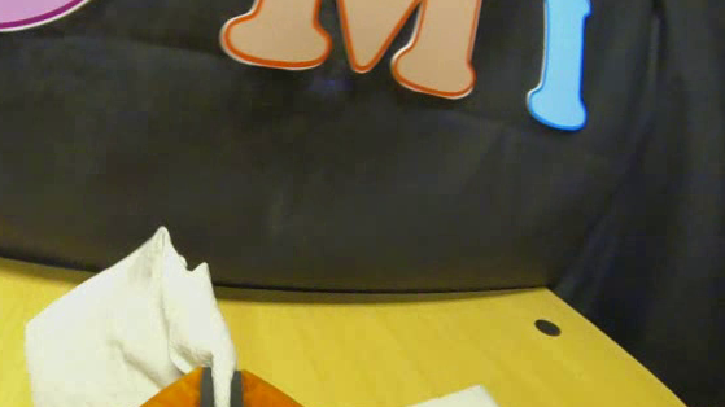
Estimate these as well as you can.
more distant of point column 304, row 66 / point column 53, row 66	Point column 304, row 66
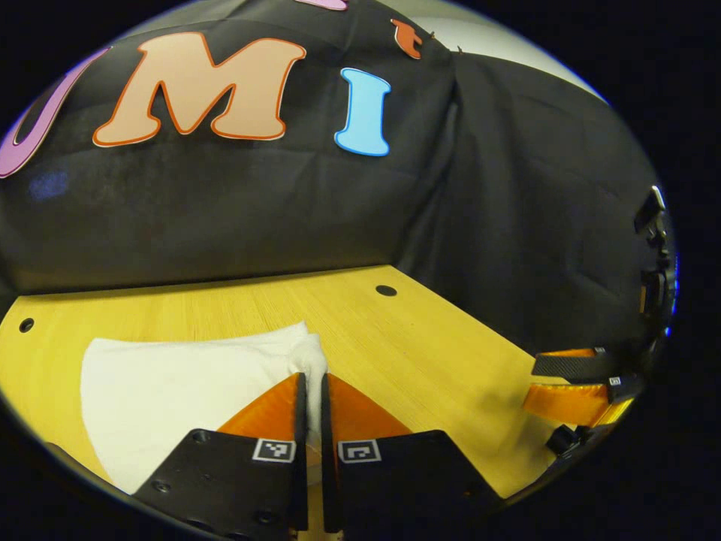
more distant of point column 248, row 139 / point column 507, row 246	Point column 507, row 246
